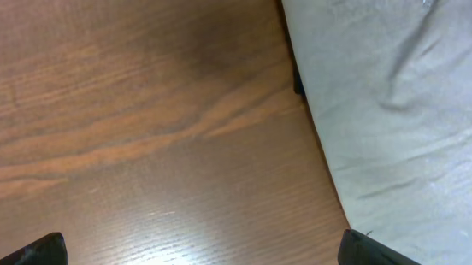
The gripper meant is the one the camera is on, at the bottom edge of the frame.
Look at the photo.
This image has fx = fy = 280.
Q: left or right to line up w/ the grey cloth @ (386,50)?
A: Right
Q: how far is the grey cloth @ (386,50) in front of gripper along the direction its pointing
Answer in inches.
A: 6.7 in
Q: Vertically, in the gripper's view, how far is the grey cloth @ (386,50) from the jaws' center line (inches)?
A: Up: 2.1 in
